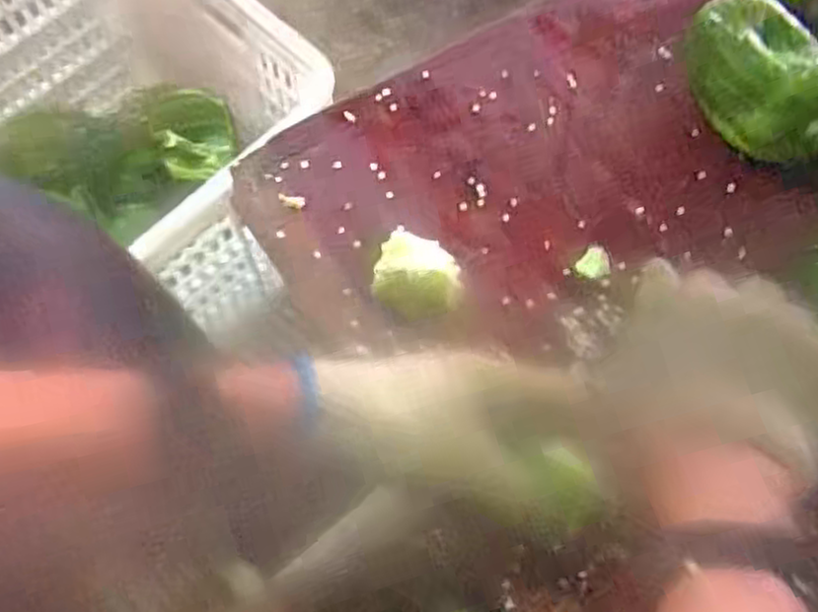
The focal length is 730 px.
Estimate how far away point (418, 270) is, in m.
0.42
